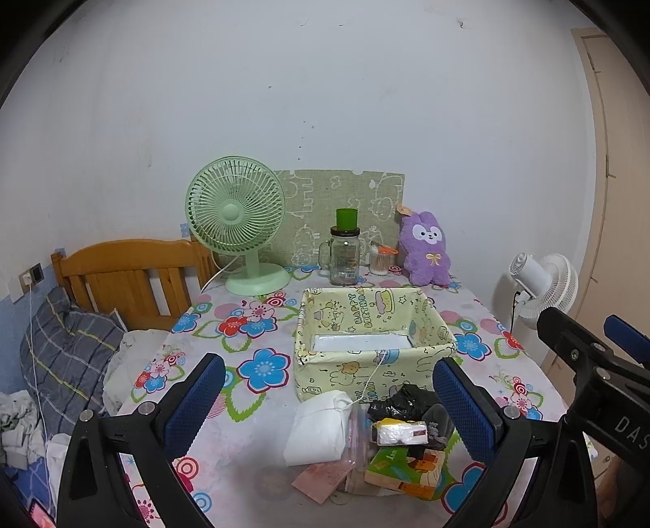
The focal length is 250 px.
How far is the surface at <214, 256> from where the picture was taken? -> 0.699 meters
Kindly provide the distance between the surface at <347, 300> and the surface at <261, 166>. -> 0.305 meters
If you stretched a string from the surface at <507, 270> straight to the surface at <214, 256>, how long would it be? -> 1.049 meters
